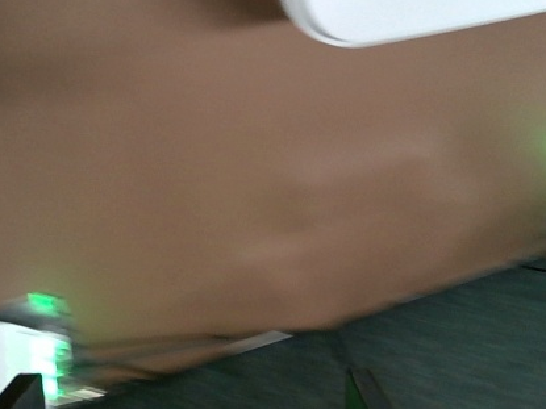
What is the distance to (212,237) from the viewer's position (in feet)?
2.177

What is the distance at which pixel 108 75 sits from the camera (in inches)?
18.45

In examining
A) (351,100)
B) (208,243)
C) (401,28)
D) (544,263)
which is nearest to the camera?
(401,28)

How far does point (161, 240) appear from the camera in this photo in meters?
0.631

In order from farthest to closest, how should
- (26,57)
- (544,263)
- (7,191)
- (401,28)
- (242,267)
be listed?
(544,263) > (242,267) > (7,191) > (26,57) > (401,28)

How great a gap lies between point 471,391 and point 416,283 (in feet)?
0.629

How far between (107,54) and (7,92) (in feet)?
0.319

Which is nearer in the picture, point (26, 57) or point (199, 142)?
point (26, 57)

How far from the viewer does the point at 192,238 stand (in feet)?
2.138

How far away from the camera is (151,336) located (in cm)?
75.2

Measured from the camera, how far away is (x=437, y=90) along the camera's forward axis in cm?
64.0

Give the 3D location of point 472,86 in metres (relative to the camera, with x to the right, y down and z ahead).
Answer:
(0.250, -0.150, 0.659)

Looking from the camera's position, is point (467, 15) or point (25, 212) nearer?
point (467, 15)

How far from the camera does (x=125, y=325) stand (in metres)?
0.716

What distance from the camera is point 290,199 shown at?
670 millimetres

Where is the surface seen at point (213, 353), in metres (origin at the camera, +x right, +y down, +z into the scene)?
(-0.099, 0.245, 0.845)

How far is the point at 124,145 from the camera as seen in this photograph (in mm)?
524

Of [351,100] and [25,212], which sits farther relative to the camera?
[351,100]

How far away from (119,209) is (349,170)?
29.8 centimetres

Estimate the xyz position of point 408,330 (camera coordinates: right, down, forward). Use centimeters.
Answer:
(23.9, 22.4, 93.8)

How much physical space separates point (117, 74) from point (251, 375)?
57.3 centimetres

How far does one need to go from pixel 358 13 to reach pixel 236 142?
258 millimetres

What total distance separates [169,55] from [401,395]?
0.663 m
